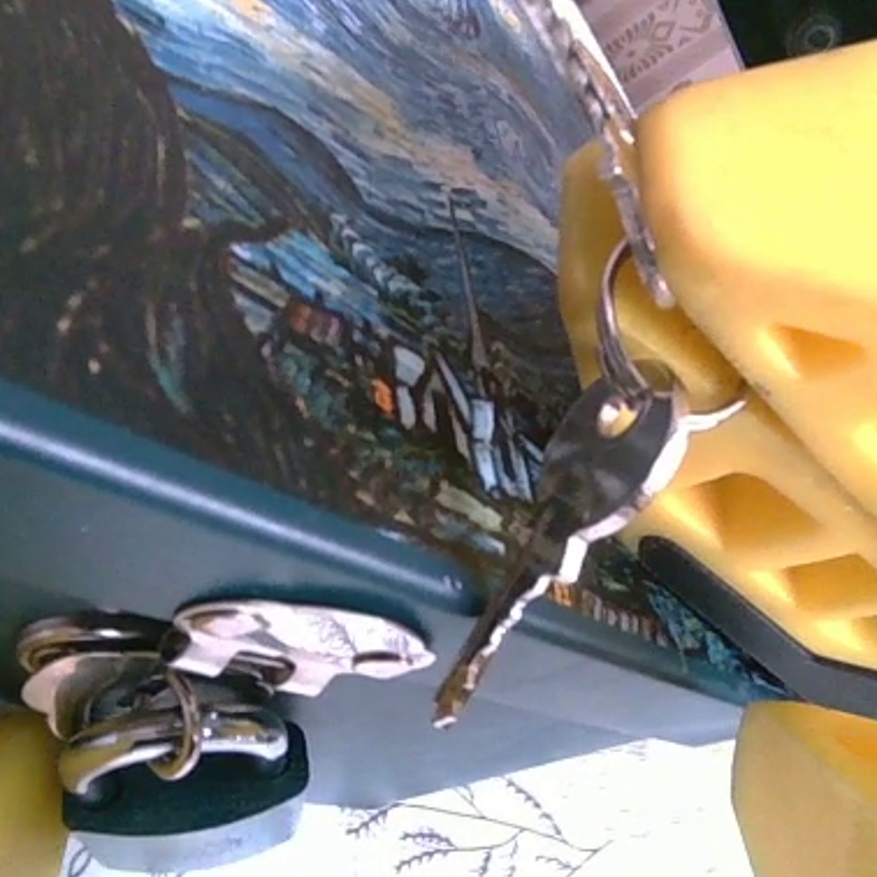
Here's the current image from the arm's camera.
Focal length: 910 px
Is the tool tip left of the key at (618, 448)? yes
